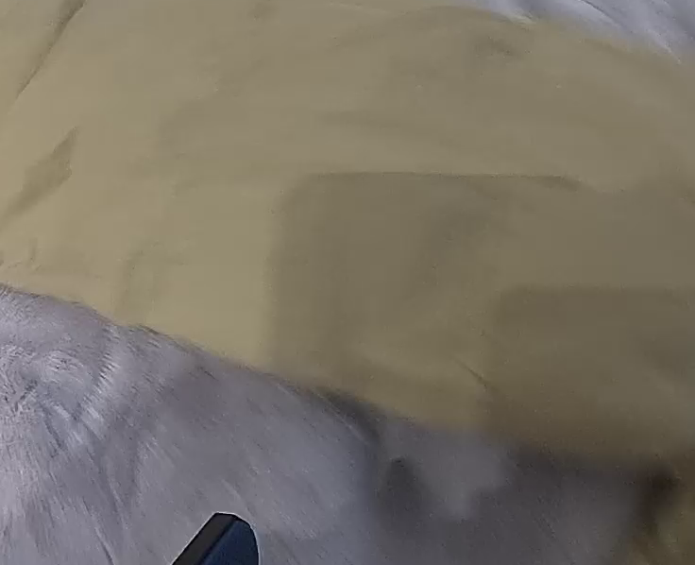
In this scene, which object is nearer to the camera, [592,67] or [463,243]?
[463,243]

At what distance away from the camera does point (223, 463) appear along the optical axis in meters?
0.166

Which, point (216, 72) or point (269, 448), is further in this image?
point (216, 72)

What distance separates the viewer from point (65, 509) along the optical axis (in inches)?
6.11

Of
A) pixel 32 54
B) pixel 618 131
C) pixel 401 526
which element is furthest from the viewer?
pixel 32 54

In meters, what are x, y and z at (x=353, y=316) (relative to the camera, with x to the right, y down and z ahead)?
(0.002, 0.010, 0.168)

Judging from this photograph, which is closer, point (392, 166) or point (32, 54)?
point (392, 166)

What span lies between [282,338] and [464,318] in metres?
0.052

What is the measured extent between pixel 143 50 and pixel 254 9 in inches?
1.78

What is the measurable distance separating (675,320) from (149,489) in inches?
6.60

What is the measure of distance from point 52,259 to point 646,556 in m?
0.215

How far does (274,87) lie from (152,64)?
0.169ft

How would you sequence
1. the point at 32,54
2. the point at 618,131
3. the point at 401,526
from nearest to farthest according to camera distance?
the point at 401,526
the point at 618,131
the point at 32,54

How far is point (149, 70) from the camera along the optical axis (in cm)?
20.2

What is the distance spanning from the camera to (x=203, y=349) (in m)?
0.171

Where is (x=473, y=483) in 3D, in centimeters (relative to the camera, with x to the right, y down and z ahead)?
(3.7, 6.1, 16.6)

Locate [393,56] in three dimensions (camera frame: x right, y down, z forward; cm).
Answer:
(1.3, -8.2, 20.2)

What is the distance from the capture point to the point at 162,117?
0.638 feet

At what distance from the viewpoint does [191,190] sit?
18.5 centimetres

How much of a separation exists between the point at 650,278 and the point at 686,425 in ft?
0.155

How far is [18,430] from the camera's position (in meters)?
0.165

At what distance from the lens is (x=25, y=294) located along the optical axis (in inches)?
7.36

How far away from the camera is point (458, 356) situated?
161mm
